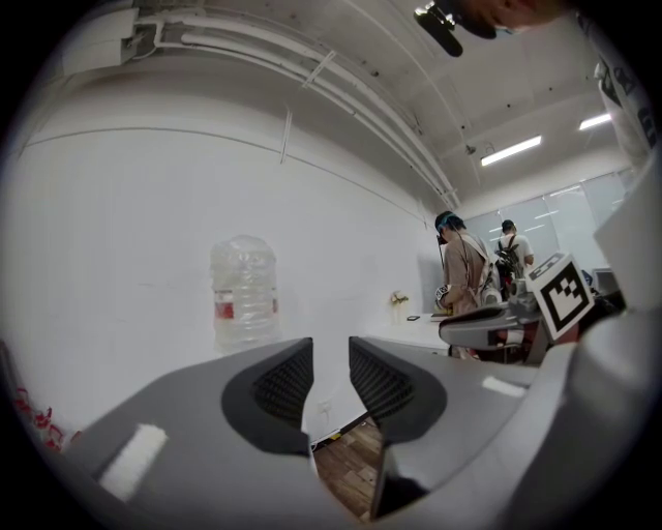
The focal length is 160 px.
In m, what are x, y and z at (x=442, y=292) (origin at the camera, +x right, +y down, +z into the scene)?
(0.814, 0.224, 1.021)

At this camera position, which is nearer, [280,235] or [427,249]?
[280,235]

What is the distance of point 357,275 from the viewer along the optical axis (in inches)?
47.75

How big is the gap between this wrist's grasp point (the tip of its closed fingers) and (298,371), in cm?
4.2

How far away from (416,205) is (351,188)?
1.71 meters

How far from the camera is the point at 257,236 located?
804 millimetres

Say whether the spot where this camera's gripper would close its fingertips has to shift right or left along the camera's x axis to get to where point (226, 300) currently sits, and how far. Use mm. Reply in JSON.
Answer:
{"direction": "left", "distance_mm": 377}

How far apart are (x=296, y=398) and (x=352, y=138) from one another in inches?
91.78

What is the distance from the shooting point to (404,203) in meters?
2.15

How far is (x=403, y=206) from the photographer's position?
2.10 m

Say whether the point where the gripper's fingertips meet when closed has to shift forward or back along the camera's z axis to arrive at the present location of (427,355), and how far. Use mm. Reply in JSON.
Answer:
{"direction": "back", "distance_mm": 46}

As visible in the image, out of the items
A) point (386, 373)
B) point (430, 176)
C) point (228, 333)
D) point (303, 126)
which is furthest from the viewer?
point (430, 176)

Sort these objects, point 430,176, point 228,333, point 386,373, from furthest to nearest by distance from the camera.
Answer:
point 430,176 → point 228,333 → point 386,373

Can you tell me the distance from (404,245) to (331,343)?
57.45 inches

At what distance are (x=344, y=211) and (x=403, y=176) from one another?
1995mm

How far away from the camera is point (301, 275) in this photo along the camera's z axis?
923mm

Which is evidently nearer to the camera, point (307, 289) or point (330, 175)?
point (307, 289)

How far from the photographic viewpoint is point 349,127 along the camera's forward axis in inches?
66.73

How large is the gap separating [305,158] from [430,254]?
2.40 metres

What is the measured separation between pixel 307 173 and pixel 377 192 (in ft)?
3.03

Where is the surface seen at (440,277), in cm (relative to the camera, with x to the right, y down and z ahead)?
(196.2, 28.2, 254.1)

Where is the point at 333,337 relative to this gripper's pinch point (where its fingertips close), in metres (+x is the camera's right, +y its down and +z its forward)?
(-0.009, 0.443, 0.855)

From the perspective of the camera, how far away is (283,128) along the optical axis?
104.0cm

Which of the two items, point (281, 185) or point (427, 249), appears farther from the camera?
point (427, 249)

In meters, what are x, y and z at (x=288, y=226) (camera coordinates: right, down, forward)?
(-0.284, -0.228, 0.932)

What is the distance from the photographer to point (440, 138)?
7.100 feet

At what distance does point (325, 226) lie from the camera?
43.89 inches
